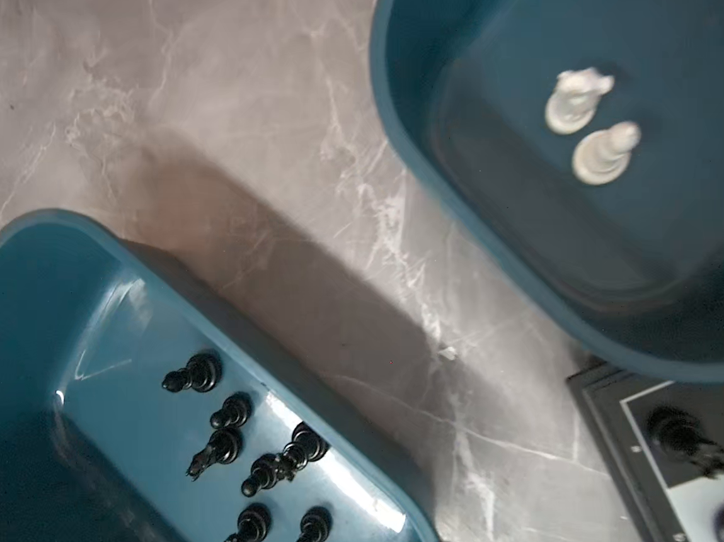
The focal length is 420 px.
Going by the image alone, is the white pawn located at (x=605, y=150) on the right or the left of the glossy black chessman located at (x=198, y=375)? right
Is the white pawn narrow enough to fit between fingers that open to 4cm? yep
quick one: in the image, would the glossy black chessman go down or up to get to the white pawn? up
